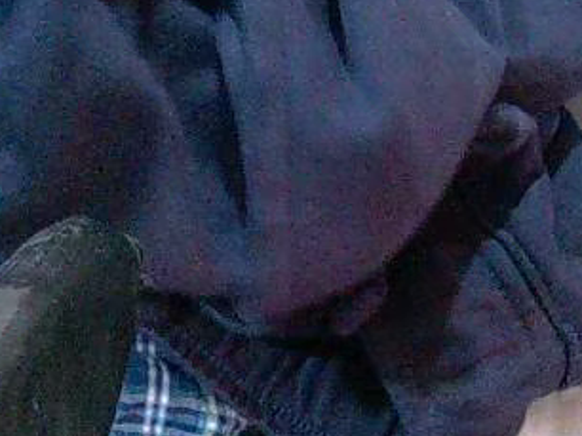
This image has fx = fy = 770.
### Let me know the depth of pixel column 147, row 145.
0.147 metres.

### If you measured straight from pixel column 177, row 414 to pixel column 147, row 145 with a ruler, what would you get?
0.079 metres.

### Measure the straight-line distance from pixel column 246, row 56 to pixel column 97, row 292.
0.074 metres.

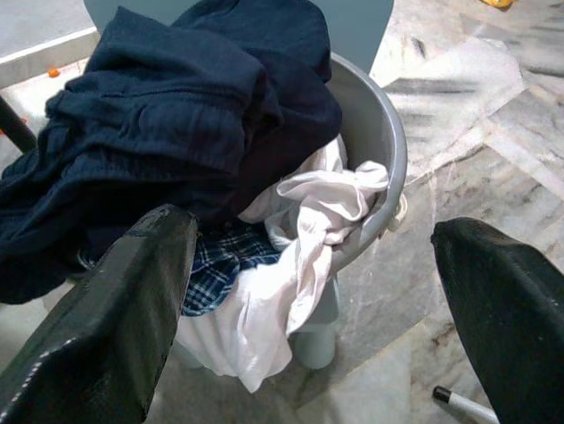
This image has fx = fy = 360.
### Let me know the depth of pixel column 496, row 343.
0.073 metres.

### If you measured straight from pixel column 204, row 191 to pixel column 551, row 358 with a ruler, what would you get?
0.207 metres.

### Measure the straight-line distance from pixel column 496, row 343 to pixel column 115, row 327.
0.073 metres.

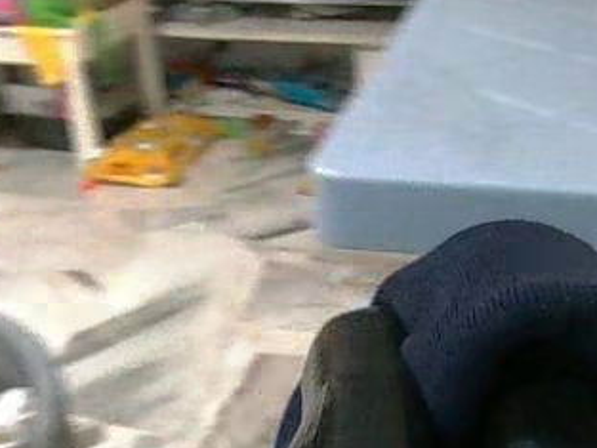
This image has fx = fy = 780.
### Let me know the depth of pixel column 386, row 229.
0.415 metres.

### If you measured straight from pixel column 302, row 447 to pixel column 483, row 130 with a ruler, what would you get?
0.407 metres.

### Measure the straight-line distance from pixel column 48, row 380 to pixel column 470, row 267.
0.460 metres.

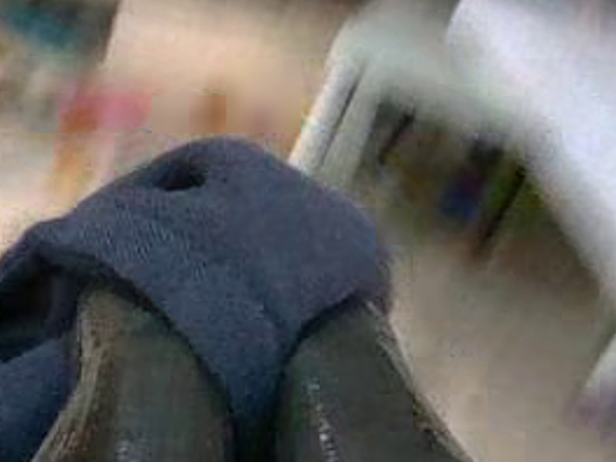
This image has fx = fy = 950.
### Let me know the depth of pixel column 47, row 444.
0.065 metres.

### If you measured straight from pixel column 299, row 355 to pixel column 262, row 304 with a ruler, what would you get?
0.005 metres.

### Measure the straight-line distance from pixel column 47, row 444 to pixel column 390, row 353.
0.028 metres.

